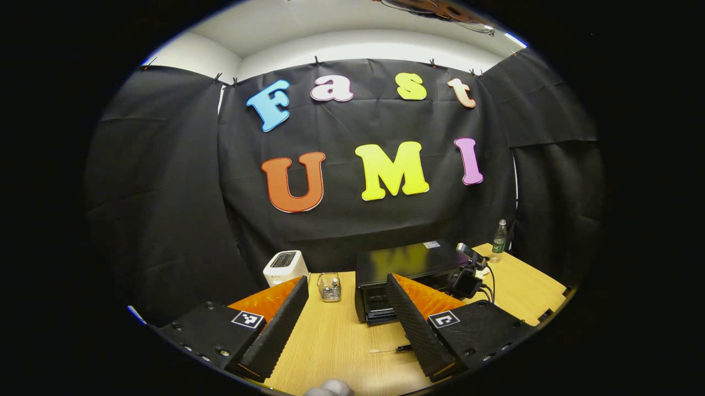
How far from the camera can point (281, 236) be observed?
0.79 m

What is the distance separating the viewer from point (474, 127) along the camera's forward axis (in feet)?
2.50

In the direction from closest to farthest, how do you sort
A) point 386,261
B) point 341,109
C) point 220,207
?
point 386,261 → point 220,207 → point 341,109

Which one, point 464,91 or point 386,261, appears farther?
point 464,91

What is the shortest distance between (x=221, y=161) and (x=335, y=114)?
640mm

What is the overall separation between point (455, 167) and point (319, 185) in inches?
27.61

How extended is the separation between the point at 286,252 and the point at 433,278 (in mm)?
581

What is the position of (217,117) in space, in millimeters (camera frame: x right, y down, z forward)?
(-733, -523, 651)

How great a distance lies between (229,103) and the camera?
0.68 metres

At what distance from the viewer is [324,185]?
796mm

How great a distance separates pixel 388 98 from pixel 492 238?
1152 millimetres

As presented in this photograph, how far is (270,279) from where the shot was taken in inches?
19.77

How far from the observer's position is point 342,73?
2.476 feet

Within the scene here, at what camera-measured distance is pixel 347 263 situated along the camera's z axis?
2.651ft

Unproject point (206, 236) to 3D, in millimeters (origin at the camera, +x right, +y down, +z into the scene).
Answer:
(-640, 177, 568)

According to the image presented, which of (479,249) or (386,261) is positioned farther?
(479,249)

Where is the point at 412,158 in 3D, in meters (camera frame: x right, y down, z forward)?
(0.308, -0.242, 0.807)

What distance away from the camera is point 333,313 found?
47.3cm

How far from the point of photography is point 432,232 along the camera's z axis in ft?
2.67

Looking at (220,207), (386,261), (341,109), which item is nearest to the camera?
(386,261)

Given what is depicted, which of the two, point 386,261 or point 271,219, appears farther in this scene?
point 271,219

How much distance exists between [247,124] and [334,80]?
0.55 meters

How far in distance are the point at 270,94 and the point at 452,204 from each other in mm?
1211
